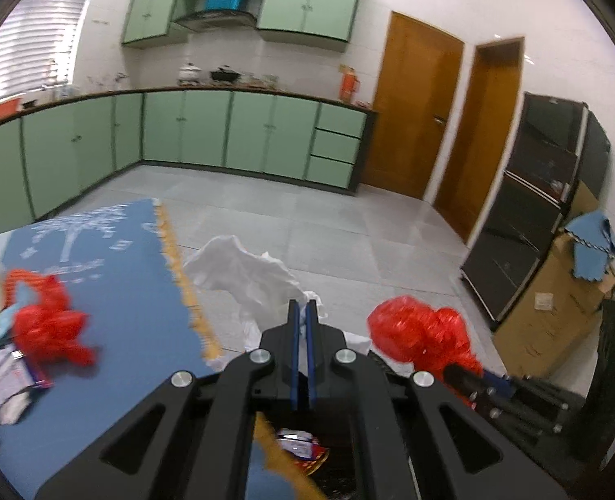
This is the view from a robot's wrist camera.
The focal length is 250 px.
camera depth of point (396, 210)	2.16 m
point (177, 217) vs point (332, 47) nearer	point (177, 217)
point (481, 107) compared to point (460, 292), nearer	point (460, 292)
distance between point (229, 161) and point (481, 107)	2.63 m
